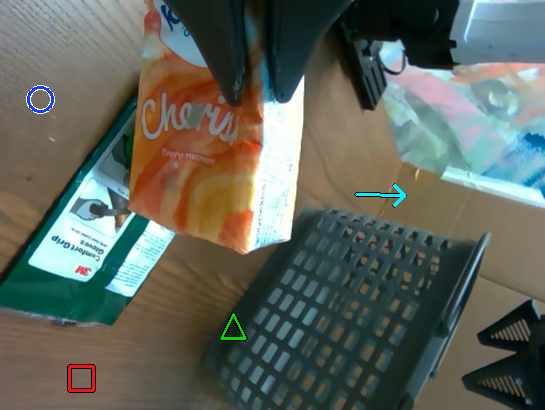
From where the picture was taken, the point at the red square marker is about 15.3 inches away.
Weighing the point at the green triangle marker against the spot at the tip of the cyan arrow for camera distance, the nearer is the point at the green triangle marker.
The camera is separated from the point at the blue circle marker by 10.7 inches.
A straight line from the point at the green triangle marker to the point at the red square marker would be 8.8 inches long.
